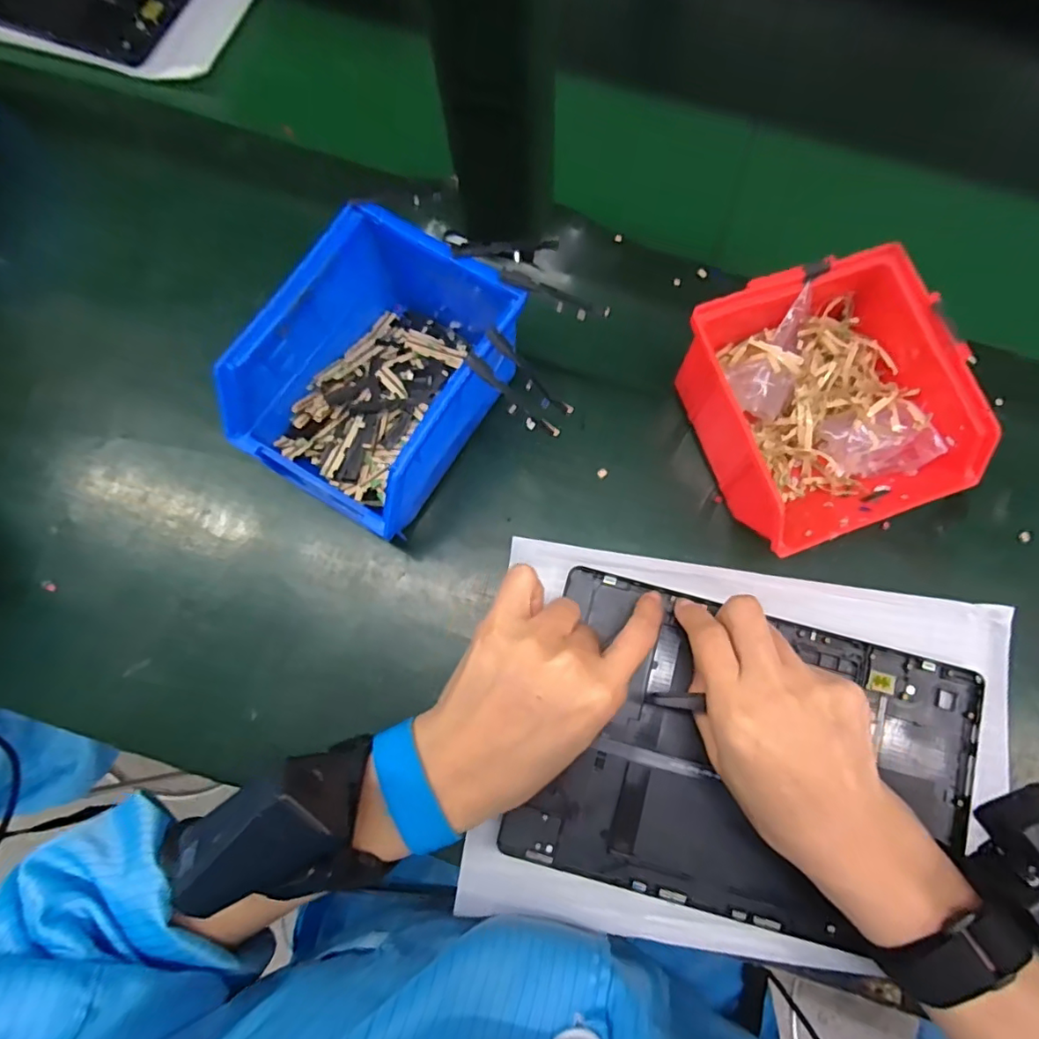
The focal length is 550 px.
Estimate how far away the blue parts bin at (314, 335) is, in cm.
29.9
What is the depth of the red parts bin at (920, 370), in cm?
30.2
